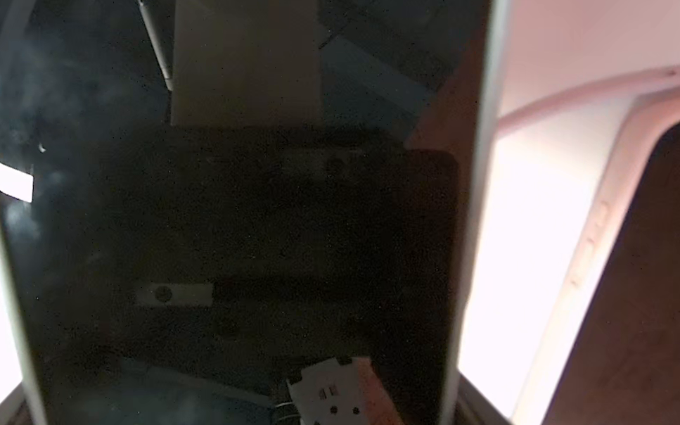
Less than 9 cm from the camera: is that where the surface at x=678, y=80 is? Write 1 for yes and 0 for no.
0
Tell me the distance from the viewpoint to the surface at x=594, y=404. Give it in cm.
The surface at x=594, y=404 lies at roughly 18.7 cm from the camera.
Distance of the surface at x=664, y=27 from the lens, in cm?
The distance from the camera to the surface at x=664, y=27 comes out to 14.9 cm.
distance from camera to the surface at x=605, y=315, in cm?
The surface at x=605, y=315 has a depth from the camera of 17.2 cm.
